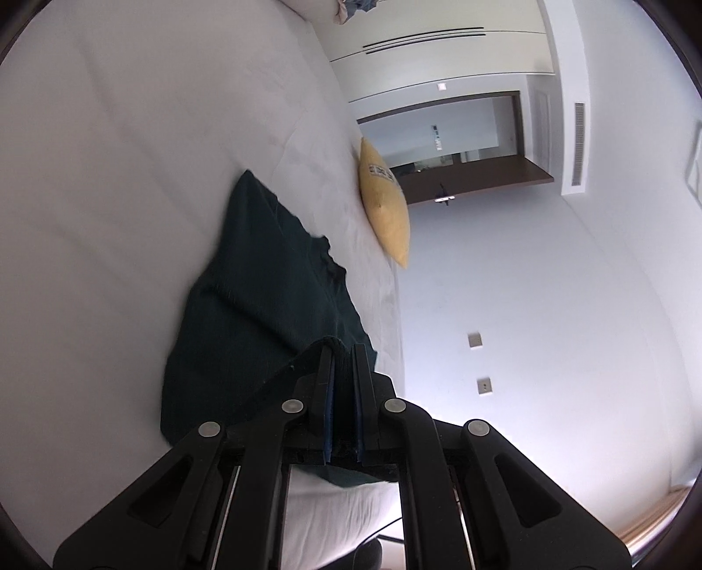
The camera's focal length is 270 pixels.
Query: depth check: point <464, 329> vs point <356, 214>, which is farther
Result: point <464, 329>
Query: depth check: point <218, 117> vs point <564, 265>, which is farther
Result: point <564, 265>
Query: depth check: point <425, 317> vs point <380, 283>, which is farther
Result: point <425, 317>
